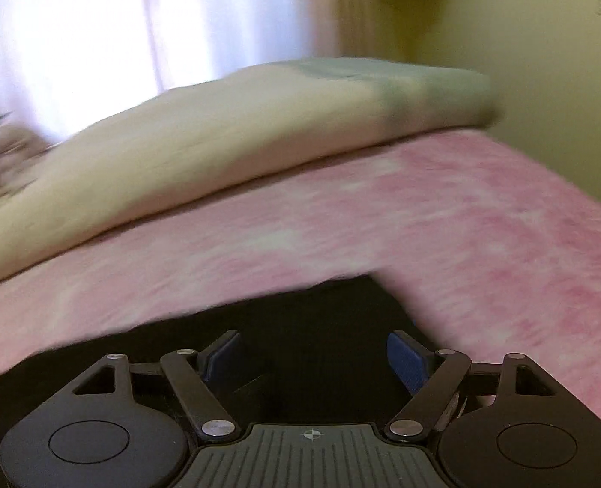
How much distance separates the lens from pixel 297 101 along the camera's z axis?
48.3 cm

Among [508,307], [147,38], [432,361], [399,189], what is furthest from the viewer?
[147,38]

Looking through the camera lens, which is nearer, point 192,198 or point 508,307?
point 508,307

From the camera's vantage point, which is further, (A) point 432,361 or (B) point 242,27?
(B) point 242,27

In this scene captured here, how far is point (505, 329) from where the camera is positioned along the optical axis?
0.230 m

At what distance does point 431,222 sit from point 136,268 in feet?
1.196

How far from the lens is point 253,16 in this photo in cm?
132.0

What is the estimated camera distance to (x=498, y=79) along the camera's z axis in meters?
1.221

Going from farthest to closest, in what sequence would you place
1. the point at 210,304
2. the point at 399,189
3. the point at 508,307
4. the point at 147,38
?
the point at 147,38
the point at 399,189
the point at 210,304
the point at 508,307

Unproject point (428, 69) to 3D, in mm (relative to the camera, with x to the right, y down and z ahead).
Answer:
(254, -355, 543)

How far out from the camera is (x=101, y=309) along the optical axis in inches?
12.71

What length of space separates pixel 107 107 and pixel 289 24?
3.334 feet

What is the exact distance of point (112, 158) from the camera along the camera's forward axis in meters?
0.448

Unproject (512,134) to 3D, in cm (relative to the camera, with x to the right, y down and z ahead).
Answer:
(105.2, -56.0, 127.8)

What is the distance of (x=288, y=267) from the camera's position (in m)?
0.330

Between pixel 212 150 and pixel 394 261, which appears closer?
pixel 394 261

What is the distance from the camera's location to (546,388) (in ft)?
0.195

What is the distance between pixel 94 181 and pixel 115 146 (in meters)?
0.082

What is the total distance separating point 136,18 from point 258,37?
646 millimetres

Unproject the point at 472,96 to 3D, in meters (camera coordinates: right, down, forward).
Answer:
(0.369, -0.325, 0.569)

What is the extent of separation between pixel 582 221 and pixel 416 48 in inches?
72.77

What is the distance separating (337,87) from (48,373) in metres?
0.566

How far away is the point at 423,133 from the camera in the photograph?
21.69 inches
